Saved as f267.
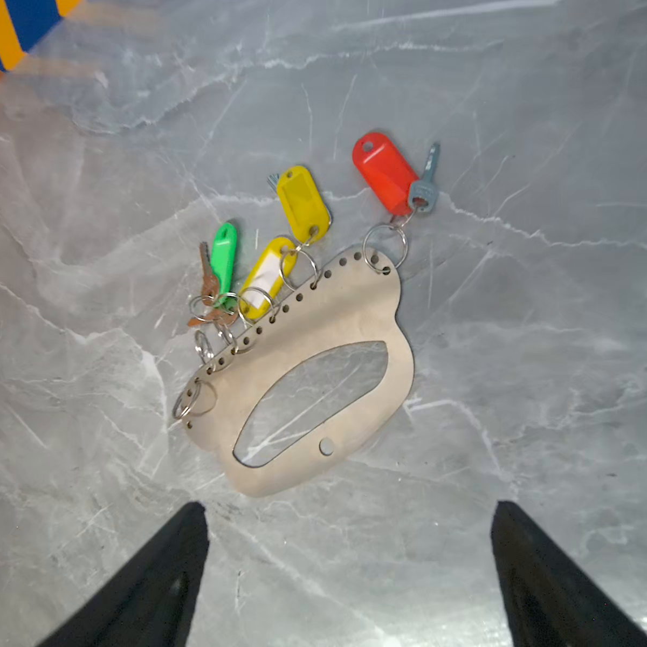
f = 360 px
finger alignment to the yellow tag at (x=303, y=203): 0.023 m left, 0.046 m up.
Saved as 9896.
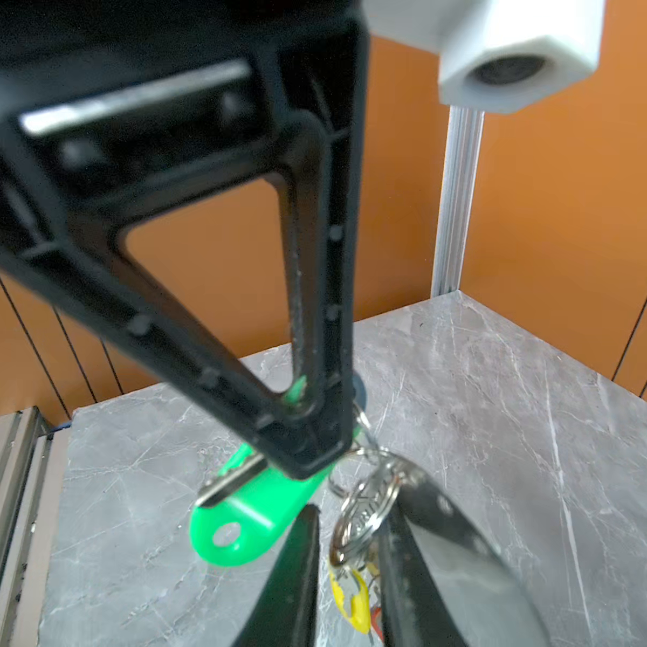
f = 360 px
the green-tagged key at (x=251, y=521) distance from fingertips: 0.025 m.
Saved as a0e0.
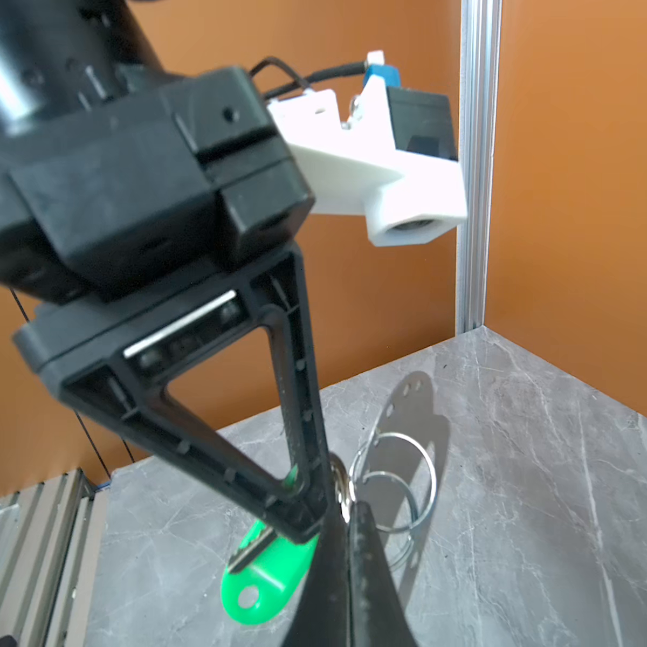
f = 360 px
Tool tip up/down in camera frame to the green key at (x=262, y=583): Down.
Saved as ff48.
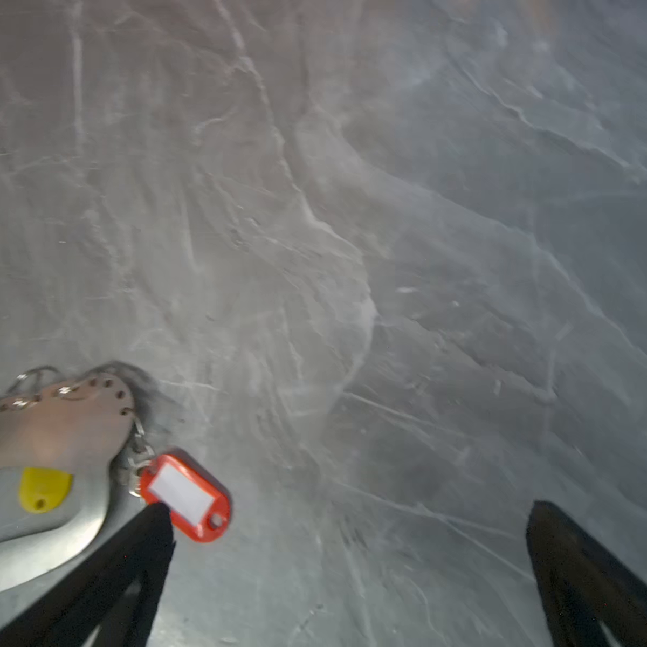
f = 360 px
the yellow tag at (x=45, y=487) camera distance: 0.181 m.
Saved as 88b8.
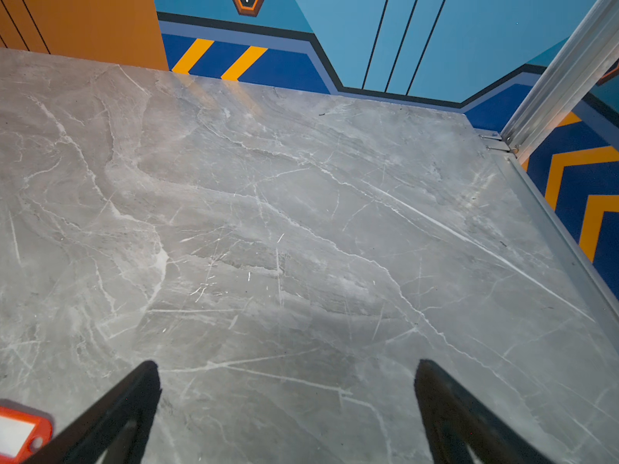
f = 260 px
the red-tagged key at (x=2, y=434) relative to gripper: 0.160 m left, 0.080 m down, 0.022 m forward.
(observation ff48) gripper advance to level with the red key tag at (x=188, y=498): 0.058 m.
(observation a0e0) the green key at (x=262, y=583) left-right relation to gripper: Left.
